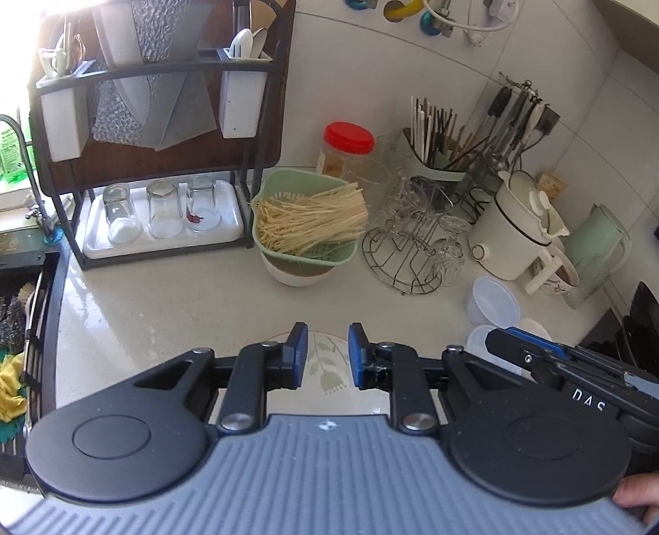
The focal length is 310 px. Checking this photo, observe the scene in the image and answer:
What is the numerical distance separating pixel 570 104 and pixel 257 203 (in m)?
1.059

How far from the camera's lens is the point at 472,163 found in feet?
2.215

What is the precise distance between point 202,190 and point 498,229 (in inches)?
22.28

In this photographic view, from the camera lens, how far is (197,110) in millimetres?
317

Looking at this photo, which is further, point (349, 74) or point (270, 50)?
point (349, 74)

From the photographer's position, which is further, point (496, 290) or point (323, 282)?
point (496, 290)

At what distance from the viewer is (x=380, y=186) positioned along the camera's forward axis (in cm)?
50.8

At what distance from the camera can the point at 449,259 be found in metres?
0.492

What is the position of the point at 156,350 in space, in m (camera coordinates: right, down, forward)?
(-0.218, 0.117, 0.339)

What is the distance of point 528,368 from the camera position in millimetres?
163

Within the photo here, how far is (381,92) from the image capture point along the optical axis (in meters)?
0.535

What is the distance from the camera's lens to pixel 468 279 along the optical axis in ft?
1.971

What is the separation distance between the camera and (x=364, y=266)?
54.0cm

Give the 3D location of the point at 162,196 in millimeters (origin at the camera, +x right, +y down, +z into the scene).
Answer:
(-250, -93, 415)

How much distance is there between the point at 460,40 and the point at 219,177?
562 millimetres

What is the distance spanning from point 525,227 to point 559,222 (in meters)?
0.137

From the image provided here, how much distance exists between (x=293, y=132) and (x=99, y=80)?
37.2 centimetres

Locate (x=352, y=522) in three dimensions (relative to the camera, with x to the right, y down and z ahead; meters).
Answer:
(0.004, 0.040, 0.034)

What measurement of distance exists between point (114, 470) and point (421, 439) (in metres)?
0.061

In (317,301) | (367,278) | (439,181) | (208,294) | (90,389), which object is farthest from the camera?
(439,181)

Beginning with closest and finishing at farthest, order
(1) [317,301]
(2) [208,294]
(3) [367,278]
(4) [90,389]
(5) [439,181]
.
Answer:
(4) [90,389] → (2) [208,294] → (1) [317,301] → (3) [367,278] → (5) [439,181]

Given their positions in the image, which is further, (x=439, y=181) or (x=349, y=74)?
(x=439, y=181)

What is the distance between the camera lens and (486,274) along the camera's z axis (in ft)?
2.064
